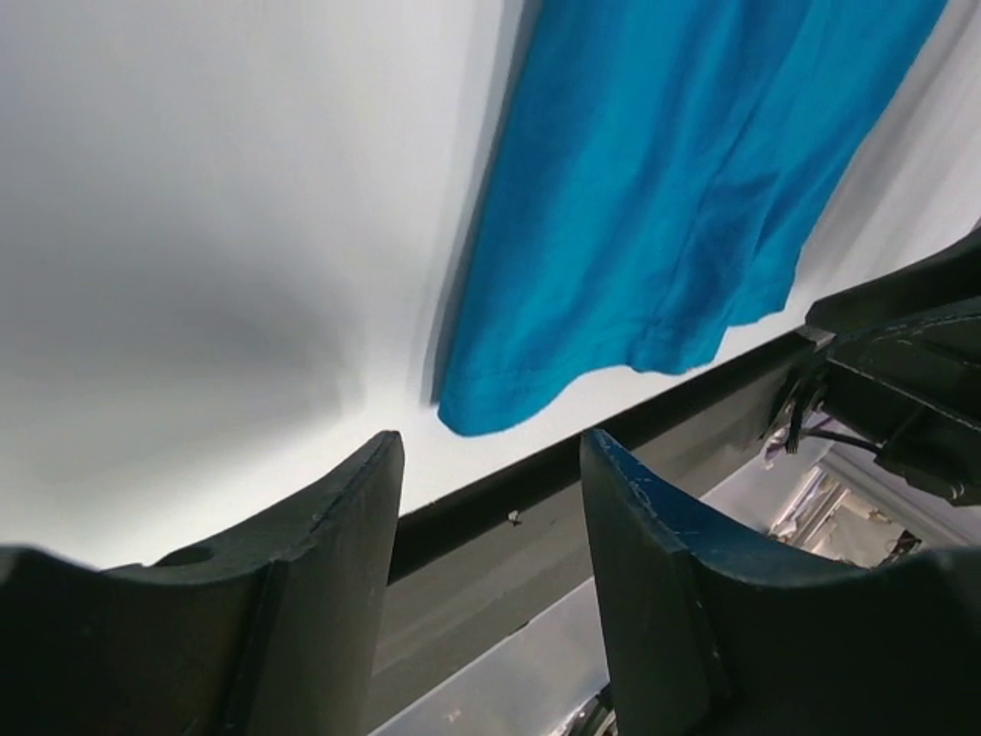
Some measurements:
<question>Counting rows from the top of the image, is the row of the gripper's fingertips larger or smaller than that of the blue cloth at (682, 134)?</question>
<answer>larger</answer>
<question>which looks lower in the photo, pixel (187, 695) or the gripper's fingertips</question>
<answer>pixel (187, 695)</answer>
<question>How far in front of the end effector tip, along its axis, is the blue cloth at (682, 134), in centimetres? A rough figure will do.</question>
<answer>approx. 7cm</answer>
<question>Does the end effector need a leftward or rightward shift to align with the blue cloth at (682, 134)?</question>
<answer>right</answer>
